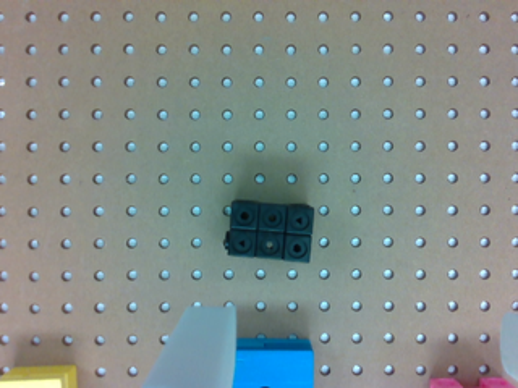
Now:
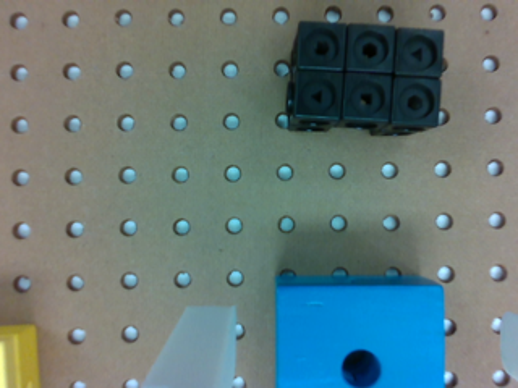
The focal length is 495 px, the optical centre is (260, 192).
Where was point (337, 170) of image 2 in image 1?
[261, 273]
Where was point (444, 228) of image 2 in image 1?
[324, 310]
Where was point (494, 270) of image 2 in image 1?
[355, 336]
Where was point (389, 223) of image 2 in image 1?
[291, 306]
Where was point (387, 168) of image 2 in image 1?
[291, 272]
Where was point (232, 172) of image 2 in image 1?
[196, 273]
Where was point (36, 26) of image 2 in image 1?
[76, 183]
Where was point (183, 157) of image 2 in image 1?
[166, 264]
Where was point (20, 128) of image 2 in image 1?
[66, 245]
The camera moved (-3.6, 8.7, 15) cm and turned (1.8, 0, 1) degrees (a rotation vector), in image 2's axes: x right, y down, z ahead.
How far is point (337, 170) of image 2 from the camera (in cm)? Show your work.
Match in image 1: (261, 273)
Lens distortion: small
Without the rotation = (261, 273) rotated by (-1.8, 0, -1) degrees = (263, 289)
Disparity in y = 289 − 170 = 119 px
Pixels from centre = 289 − 192 = 97 px
Depth = (focal length × move down − pixels from centre × move ahead) / disparity = (495 × 8.7 − 97 × 15) / 119 = (4306.5 − 1455) / 119 = 2851.5 / 119 = 24.0 cm
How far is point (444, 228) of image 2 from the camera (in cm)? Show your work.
Match in image 1: (324, 310)
Lens distortion: small
Without the rotation = (324, 310) rotated by (-1.8, 0, -1) degrees = (327, 325)
Disparity in x = 327 − 444 = -117 px
Pixels from centre = 327 − 260 = 67 px
Depth = (focal length × move right − pixels from centre × move ahead) / disparity = (495 × (-3.6) − 67 × 15) / (-117) = (-1782 − 1005) / (-117) = -2787 / (-117) = 23.8 cm
